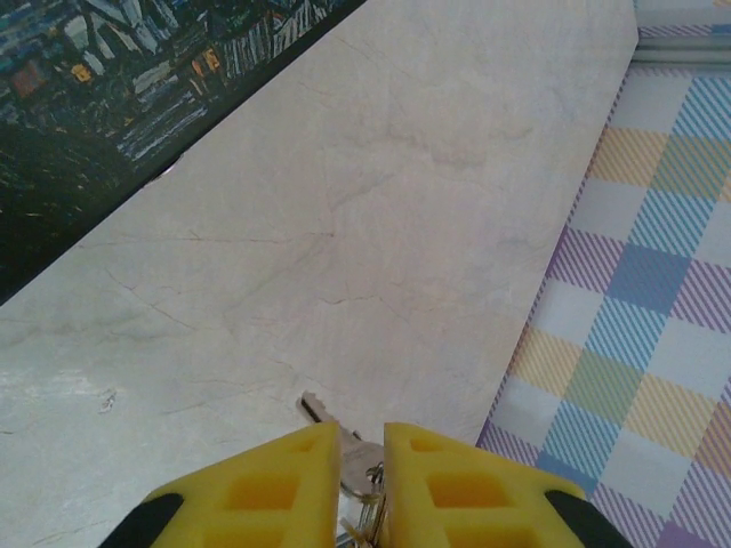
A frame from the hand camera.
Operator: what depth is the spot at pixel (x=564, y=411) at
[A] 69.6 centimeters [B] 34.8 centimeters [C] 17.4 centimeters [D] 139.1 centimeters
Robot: [A] 69.6 centimeters
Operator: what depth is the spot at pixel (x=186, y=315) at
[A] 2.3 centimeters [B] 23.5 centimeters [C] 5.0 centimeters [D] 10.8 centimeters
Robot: [B] 23.5 centimeters
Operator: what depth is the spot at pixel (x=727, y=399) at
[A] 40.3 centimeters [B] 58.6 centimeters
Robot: [B] 58.6 centimeters
